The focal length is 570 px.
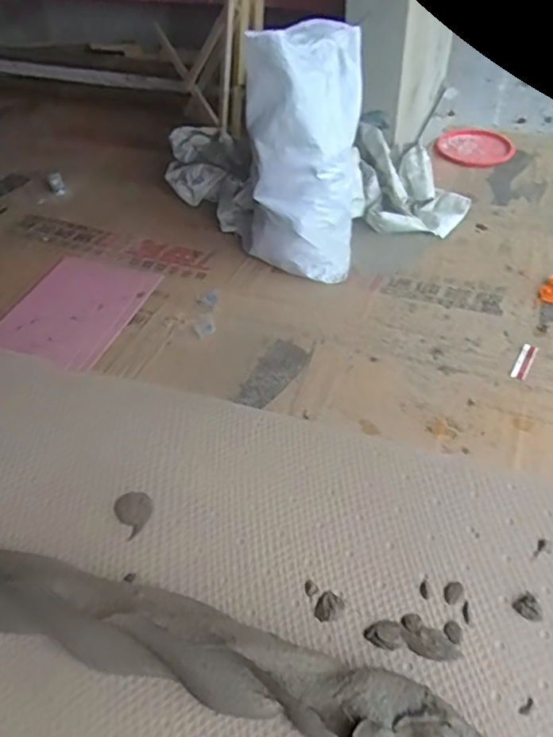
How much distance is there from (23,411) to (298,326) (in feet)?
2.873

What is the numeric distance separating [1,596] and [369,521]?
49.6 cm

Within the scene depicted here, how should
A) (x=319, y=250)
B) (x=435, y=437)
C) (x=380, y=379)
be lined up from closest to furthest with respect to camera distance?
(x=435, y=437), (x=380, y=379), (x=319, y=250)

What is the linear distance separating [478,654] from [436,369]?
969mm

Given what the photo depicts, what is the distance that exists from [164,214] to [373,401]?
123.4 centimetres

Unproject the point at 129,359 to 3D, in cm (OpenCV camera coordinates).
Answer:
(-42.4, -2.6, 164.1)

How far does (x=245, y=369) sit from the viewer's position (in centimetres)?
159.1

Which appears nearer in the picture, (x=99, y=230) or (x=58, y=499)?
(x=58, y=499)

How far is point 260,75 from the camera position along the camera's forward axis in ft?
5.081

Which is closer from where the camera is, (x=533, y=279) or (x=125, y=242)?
(x=533, y=279)

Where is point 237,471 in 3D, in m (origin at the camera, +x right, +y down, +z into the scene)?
(-0.061, 0.160, 0.886)

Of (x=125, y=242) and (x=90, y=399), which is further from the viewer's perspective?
(x=125, y=242)

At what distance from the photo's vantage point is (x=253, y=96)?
1615 mm

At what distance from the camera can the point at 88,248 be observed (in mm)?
2139

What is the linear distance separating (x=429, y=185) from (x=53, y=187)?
59.12 inches

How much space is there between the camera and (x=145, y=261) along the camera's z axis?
201.2cm

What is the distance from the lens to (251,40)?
4.872 ft

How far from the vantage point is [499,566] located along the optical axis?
756mm

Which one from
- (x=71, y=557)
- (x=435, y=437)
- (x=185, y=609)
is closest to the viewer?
(x=185, y=609)

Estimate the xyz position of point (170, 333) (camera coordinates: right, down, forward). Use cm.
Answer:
(-31.9, -10.4, 171.8)

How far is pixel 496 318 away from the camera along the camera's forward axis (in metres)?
1.731

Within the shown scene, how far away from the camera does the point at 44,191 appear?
246.1 cm

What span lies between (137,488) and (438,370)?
0.968 metres
